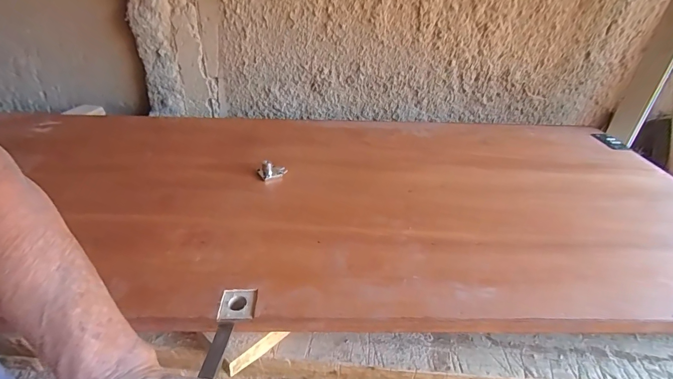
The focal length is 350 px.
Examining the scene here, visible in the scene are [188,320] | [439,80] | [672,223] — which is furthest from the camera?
[439,80]

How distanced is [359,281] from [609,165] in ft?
2.101

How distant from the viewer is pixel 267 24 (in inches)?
34.80

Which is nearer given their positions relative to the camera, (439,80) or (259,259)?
(259,259)

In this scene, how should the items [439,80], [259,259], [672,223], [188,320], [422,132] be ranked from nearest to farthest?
[188,320] → [259,259] → [672,223] → [422,132] → [439,80]

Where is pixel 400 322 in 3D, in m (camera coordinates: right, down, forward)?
(0.076, 0.158, 0.410)

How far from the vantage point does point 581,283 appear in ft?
1.518

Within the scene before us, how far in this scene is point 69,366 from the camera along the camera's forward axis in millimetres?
255

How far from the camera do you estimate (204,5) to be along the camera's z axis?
862mm

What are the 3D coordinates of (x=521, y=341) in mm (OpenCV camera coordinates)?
(238, 195, 444)

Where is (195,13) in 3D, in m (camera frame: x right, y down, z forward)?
(-0.356, -0.444, 0.872)

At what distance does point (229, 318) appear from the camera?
404mm

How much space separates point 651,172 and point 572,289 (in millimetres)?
462

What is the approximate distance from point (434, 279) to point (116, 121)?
0.838 meters

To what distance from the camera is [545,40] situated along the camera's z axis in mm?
893

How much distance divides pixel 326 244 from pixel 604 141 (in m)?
0.757

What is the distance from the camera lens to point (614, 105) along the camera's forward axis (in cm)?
96.7

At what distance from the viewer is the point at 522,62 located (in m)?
0.926

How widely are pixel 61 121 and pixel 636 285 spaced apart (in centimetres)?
115.9

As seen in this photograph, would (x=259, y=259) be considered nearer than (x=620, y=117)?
Yes

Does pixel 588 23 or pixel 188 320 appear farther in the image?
pixel 588 23

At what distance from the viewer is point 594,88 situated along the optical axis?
3.130 feet

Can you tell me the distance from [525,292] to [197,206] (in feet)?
1.642
